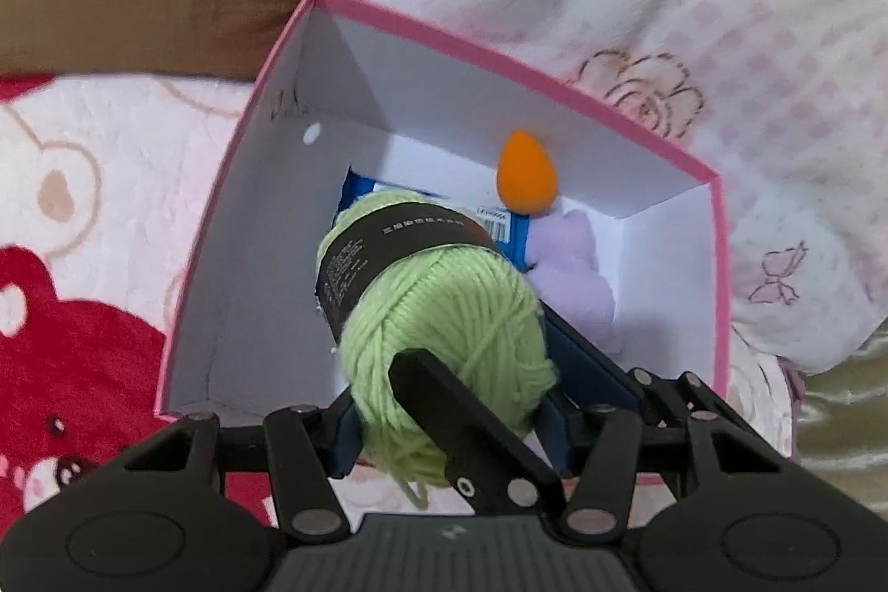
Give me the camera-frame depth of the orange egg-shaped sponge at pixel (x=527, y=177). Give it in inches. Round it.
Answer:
11 in
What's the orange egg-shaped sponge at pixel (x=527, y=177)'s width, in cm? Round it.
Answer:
4 cm
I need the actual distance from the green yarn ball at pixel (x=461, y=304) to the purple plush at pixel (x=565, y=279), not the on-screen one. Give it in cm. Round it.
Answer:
19 cm
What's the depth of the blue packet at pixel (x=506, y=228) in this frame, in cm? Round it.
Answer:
30 cm
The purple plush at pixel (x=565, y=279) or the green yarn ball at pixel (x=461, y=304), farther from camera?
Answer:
The purple plush
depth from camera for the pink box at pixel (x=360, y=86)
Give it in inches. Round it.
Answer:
10 in
